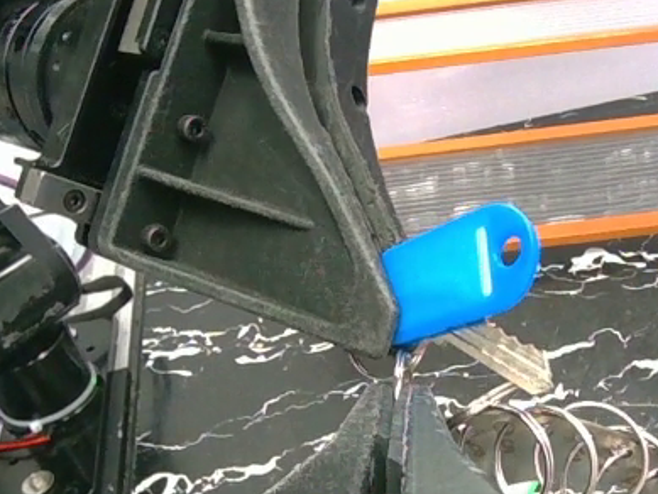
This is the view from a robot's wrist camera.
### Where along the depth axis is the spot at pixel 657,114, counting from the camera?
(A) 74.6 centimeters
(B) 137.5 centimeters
(A)

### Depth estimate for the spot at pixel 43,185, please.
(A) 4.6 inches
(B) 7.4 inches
(B)

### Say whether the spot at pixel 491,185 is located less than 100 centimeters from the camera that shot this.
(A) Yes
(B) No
(A)

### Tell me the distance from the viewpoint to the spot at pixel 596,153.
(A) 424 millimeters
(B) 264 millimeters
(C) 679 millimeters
(C)

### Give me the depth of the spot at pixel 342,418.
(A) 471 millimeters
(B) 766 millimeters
(A)

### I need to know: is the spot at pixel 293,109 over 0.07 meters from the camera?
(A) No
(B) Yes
(B)

